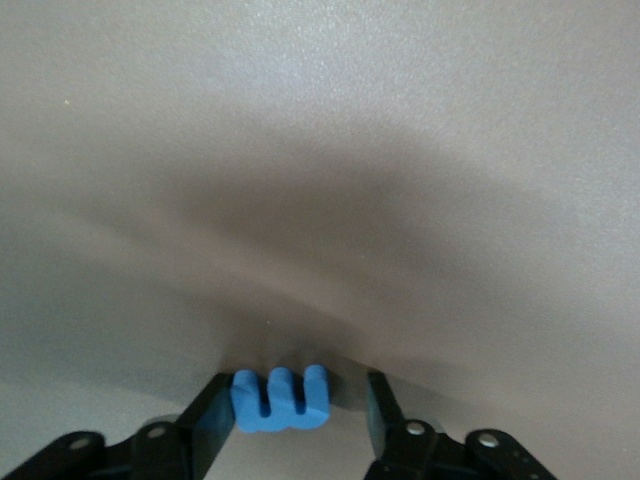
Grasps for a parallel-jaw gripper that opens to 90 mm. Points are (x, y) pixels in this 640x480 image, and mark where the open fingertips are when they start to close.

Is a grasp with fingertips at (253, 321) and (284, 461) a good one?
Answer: Yes

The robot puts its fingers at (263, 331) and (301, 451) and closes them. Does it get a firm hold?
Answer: Yes

